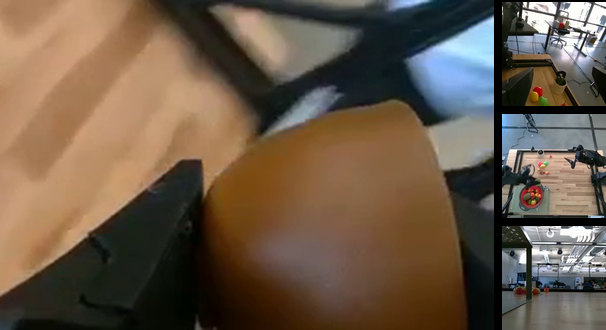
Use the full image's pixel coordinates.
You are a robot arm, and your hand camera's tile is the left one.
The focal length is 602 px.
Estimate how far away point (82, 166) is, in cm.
57.1
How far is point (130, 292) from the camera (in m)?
0.063
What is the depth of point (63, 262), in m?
0.069
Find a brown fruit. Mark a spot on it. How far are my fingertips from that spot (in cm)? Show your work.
Where the fingertips would meet: at (290, 199), depth: about 11.0 cm
Brown fruit: at (334, 255), depth: about 8.0 cm
Ahead = object depth - fingertip depth = 8.0 - 11.0 = -3.0 cm
Right of the fingertips: about 0.3 cm
Down from the fingertips: about 0.2 cm
Total distance = sqrt(ahead^2 + right^2 + down^2) = sqrt((-3.0)^2 + 0.3^2 + 0.2^2) = 3.0 cm
